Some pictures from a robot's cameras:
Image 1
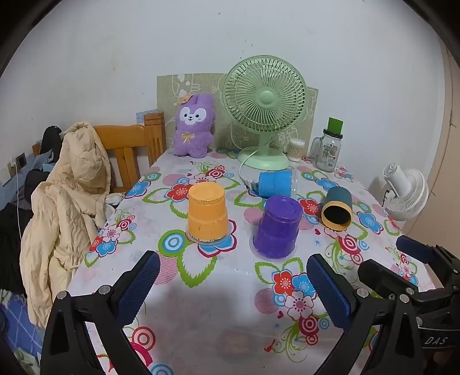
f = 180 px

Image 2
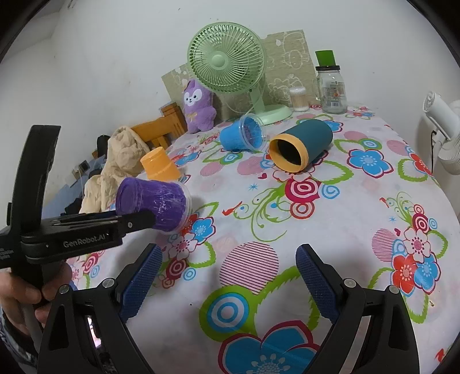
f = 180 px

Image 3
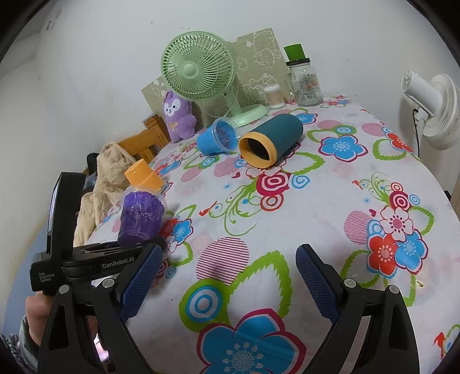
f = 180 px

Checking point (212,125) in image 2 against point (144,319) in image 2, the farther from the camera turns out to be point (212,125) in image 2.
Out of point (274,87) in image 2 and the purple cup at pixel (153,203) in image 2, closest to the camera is the purple cup at pixel (153,203) in image 2.
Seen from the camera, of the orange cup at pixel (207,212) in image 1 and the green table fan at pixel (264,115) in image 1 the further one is the green table fan.
